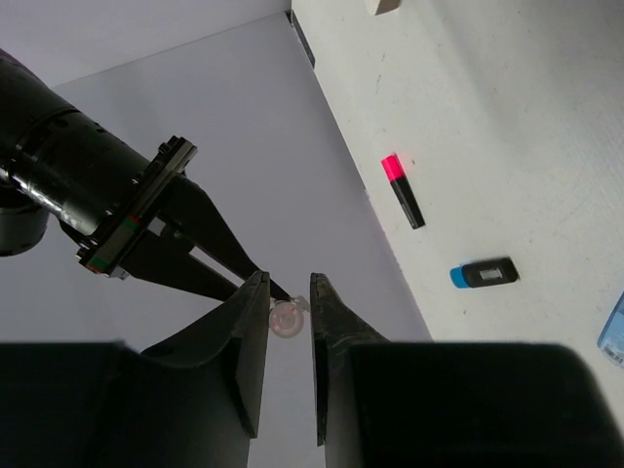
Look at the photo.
The camera is separated from the surface at [608, 164] by 22.8 centimetres.
The depth at the surface at [152, 145] is 72.0 centimetres.
From where the picture was taken, the surface at [494, 259] is about 37.9 centimetres away.
A string stretched from the surface at [152, 145] to the surface at [277, 95] would measure 25.9 centimetres.
Weighing the surface at [277, 95] against the surface at [80, 132] for camera distance, the nearer is the surface at [80, 132].
How much farther the surface at [206, 163] is than the surface at [542, 191] from the camera: 43.5 centimetres.
The actual distance between the surface at [608, 164] and the surface at [80, 132] is close to 30.5 centimetres.
From the surface at [494, 259] to the surface at [542, 191] it is 10.8 centimetres.
